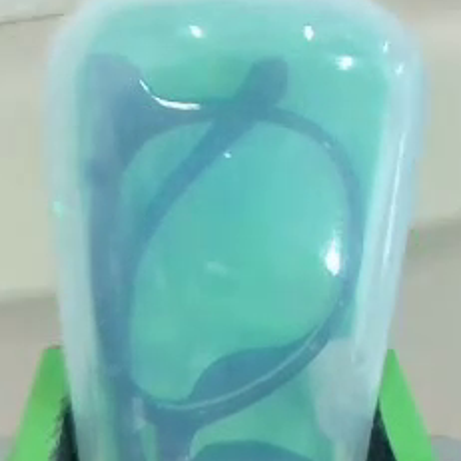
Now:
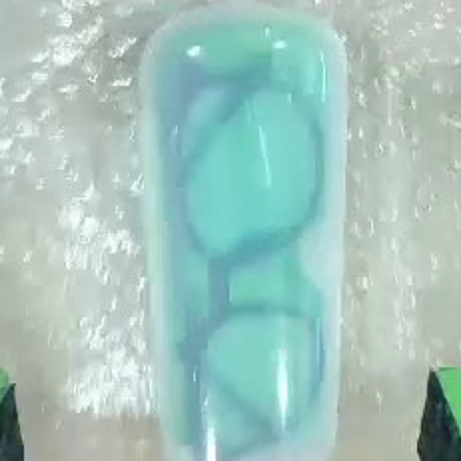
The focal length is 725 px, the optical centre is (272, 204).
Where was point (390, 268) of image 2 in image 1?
out of view
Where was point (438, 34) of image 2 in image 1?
out of view
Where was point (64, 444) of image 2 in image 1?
out of view
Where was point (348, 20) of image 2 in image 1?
out of view
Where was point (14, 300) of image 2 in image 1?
out of view
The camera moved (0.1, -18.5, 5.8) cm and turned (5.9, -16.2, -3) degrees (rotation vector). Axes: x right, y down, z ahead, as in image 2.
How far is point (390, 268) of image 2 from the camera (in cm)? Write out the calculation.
Match in image 1: out of view, so can't triangulate
Depth ≈ 24.8 cm
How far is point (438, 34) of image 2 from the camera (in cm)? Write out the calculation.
Match in image 1: out of view, so can't triangulate
Depth ≈ 22.4 cm
